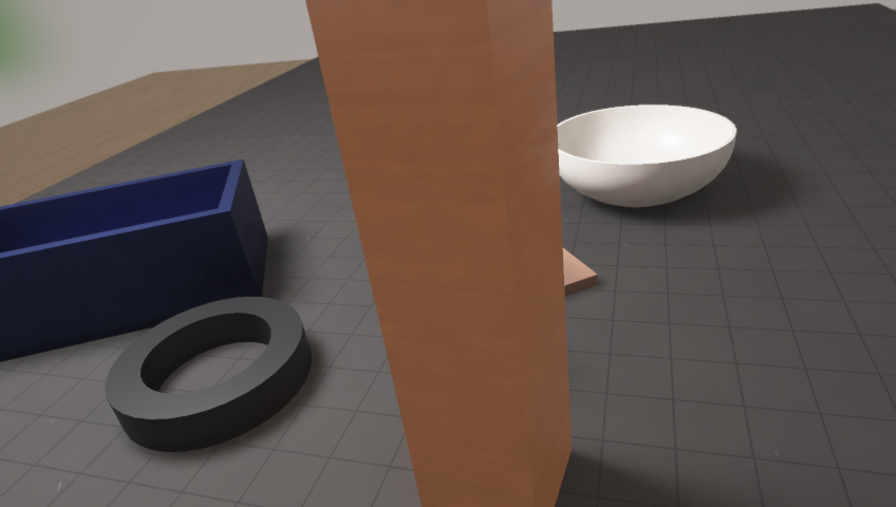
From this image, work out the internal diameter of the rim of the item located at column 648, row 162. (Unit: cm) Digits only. 14.3
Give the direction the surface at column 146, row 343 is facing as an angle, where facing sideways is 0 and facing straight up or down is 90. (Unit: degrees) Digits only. 90
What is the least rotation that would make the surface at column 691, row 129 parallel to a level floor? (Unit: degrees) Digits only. 74
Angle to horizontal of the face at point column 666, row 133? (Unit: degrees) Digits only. 63
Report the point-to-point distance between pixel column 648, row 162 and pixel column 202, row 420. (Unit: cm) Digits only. 43.2
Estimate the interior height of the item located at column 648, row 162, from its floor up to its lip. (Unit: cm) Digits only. 5.2
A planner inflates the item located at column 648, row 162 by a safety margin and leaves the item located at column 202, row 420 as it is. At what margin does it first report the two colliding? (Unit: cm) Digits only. 23.8
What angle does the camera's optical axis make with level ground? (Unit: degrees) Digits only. 29
